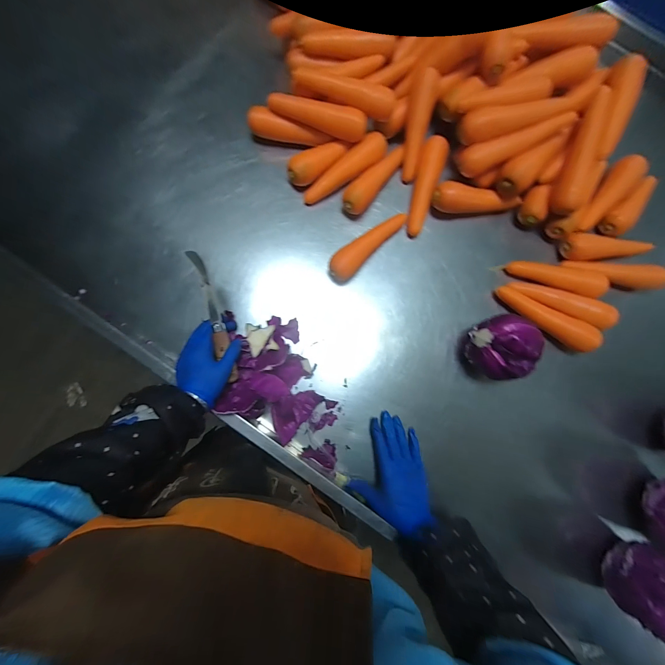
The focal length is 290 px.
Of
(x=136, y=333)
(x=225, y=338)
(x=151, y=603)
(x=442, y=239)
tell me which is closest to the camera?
(x=151, y=603)

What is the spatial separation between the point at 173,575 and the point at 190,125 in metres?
0.69

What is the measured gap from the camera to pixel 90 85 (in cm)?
58.7

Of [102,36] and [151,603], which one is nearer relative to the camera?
[151,603]

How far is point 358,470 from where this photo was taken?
494mm

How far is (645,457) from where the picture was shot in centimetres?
53.9

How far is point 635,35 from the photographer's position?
2.324ft

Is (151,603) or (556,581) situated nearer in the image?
(151,603)

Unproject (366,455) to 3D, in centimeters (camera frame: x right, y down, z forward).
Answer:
(5.8, 21.4, 49.9)

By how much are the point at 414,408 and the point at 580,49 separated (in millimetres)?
716

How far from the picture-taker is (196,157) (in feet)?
1.81

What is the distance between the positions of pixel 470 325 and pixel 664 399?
37.3cm

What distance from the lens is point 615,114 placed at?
496 mm

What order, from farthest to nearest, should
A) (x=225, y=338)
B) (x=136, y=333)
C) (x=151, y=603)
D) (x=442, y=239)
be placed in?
(x=442, y=239) → (x=136, y=333) → (x=225, y=338) → (x=151, y=603)

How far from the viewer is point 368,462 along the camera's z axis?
49.7 cm

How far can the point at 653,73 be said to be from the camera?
710 mm

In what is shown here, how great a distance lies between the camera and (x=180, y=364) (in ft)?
1.49

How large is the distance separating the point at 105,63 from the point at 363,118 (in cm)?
55.6

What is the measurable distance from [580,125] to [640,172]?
178 millimetres

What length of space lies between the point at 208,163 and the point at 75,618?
0.63 meters

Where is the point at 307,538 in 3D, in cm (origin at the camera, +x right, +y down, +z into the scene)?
(-2.0, 16.5, 23.1)

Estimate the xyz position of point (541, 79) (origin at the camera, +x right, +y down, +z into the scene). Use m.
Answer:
(0.364, -0.441, 0.503)

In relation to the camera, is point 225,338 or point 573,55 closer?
point 225,338
